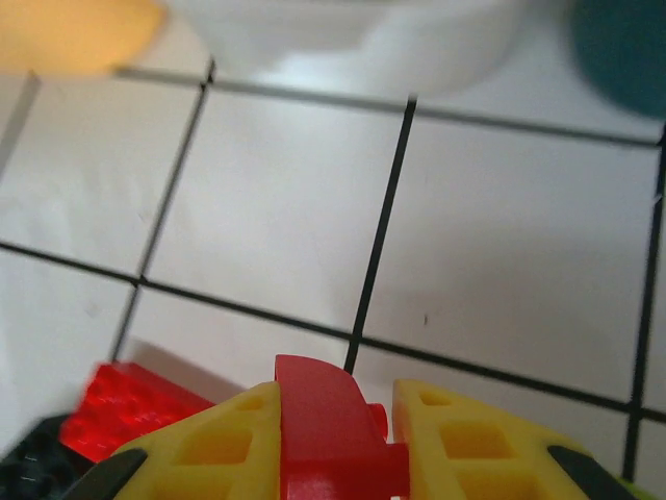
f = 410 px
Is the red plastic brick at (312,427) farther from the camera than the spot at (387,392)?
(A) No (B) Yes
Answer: A
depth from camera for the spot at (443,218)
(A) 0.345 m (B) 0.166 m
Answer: B
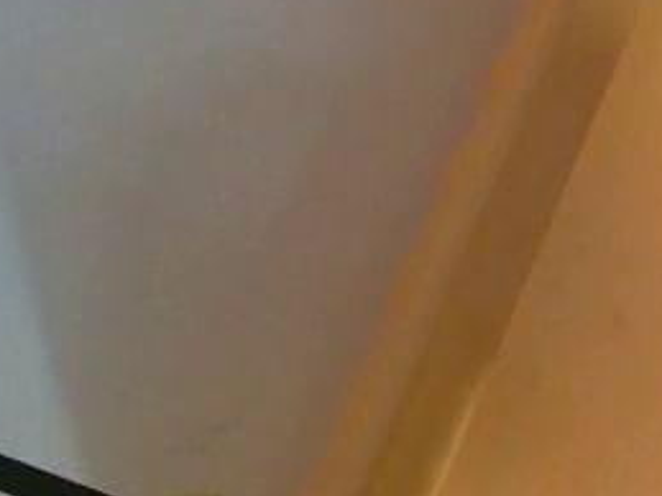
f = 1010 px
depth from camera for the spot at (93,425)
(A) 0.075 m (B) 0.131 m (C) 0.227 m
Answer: B
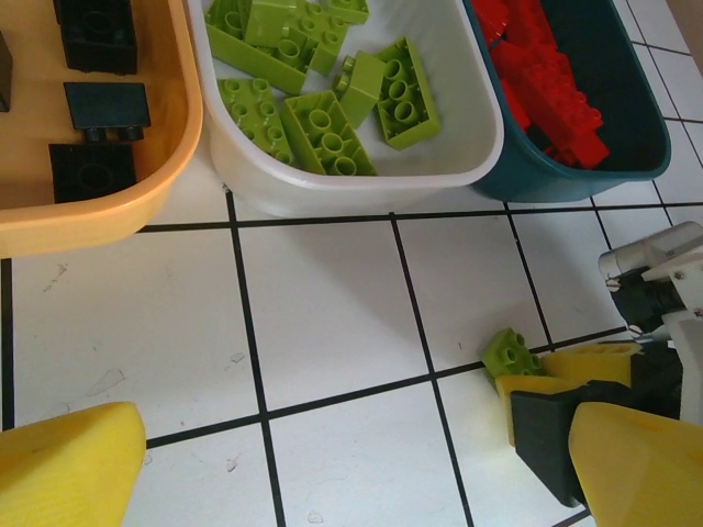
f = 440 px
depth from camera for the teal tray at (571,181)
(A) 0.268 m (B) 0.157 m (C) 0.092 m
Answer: A
